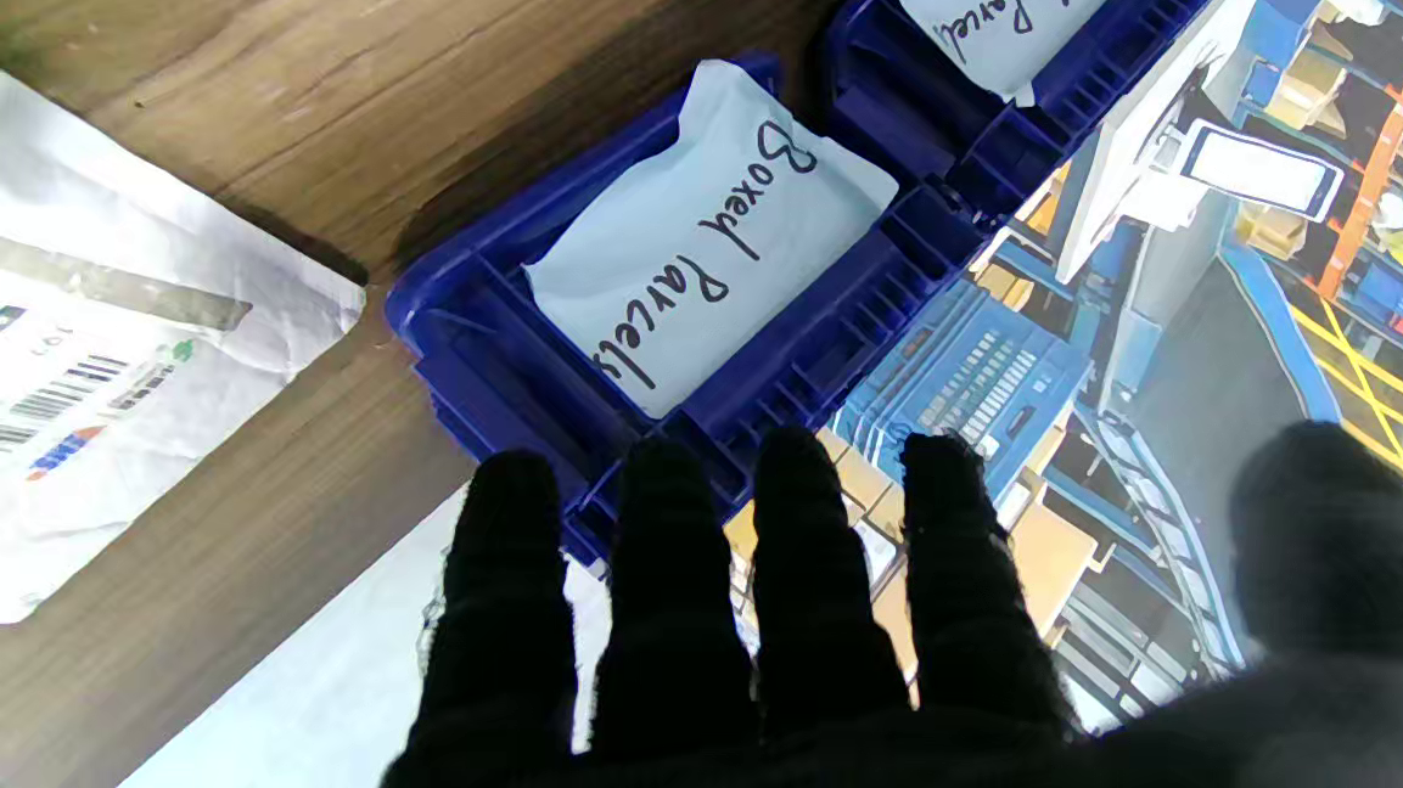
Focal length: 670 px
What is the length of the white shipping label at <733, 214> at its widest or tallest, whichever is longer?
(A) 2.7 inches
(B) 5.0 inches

(B) 5.0 inches

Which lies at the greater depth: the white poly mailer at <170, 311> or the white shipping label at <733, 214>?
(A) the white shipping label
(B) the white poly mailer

(A) the white shipping label

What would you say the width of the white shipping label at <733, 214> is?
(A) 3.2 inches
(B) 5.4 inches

(A) 3.2 inches

